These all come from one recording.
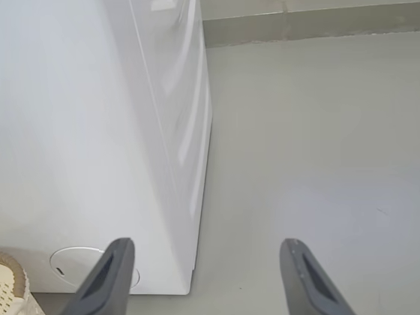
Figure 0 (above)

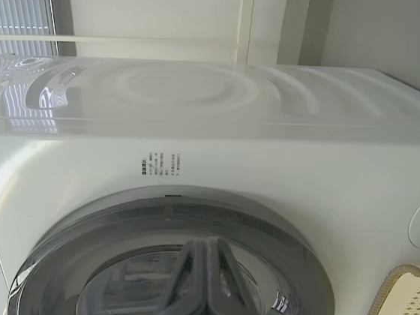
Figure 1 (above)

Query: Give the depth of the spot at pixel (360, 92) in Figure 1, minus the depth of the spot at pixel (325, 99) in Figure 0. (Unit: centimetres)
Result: -16.5 centimeters
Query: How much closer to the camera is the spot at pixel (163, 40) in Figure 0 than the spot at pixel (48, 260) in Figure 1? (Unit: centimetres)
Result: 6.7 centimeters
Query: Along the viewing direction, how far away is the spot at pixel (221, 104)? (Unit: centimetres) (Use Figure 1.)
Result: ~49.1 centimeters
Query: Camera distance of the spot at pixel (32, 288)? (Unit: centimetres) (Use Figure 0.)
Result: ~43.1 centimeters
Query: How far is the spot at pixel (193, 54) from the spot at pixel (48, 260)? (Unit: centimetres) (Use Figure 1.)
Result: ~84.2 centimeters
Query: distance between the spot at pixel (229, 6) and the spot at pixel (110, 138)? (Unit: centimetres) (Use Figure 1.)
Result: ~80.4 centimeters
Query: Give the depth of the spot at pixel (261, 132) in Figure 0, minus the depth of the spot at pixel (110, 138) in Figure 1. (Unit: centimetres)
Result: 28.3 centimeters
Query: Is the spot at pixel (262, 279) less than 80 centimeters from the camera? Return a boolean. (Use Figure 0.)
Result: true
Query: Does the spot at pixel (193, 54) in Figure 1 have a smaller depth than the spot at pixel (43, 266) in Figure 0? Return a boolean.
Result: false
